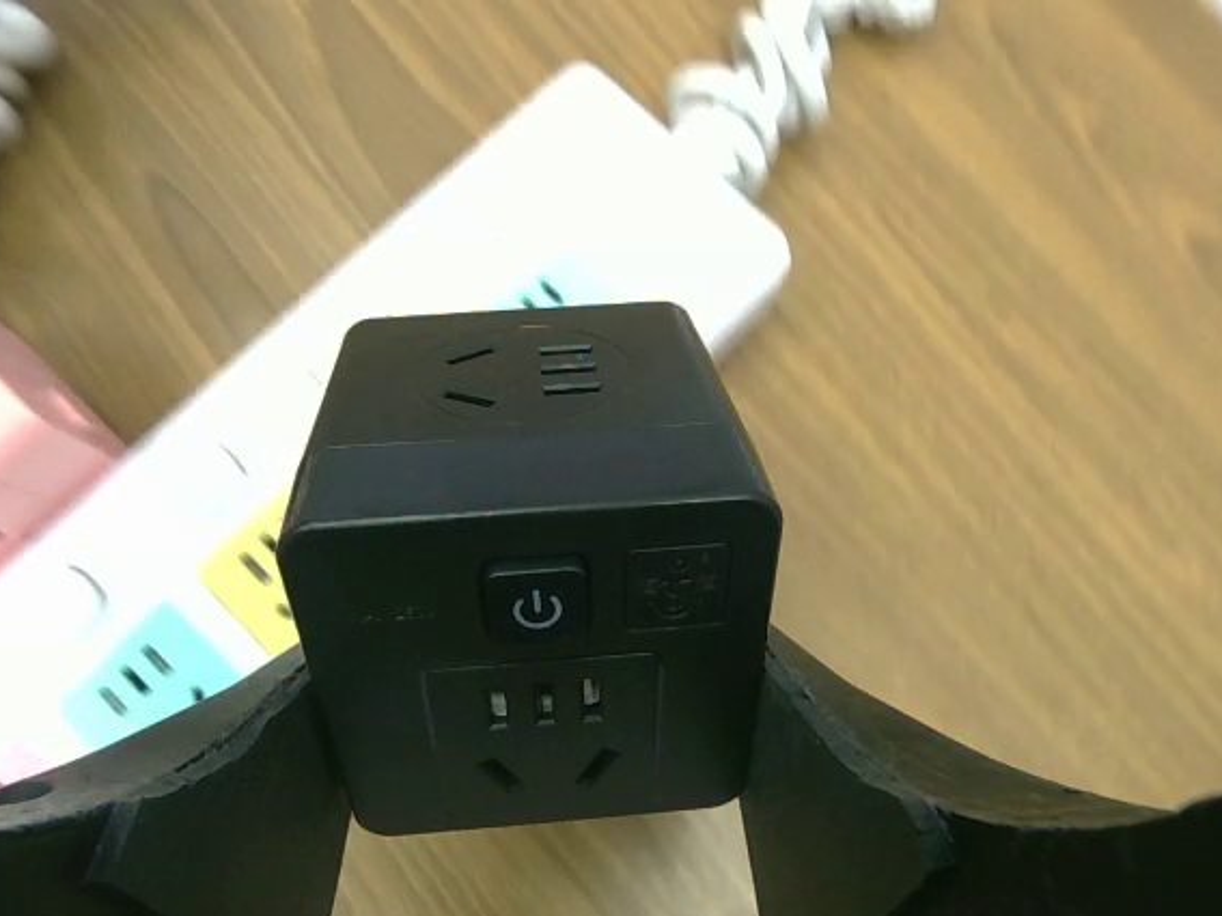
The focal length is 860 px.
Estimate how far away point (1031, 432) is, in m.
0.240
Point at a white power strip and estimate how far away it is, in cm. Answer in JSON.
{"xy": [578, 205], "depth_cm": 21.5}
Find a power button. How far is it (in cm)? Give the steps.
Location: (535, 598)
Edge pixels: (486, 603), (585, 597)
Apparent size = √((585 - 486)² + (603 - 597)²) = 99 px
True size ≈ 1.2 cm
Depth = focal length × true size / apparent size = 860 × 1.2 / 99 = 10.4 cm
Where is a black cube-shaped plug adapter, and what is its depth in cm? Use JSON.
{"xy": [529, 544], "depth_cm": 9.9}
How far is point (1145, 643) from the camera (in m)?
0.230
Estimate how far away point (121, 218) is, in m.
0.241
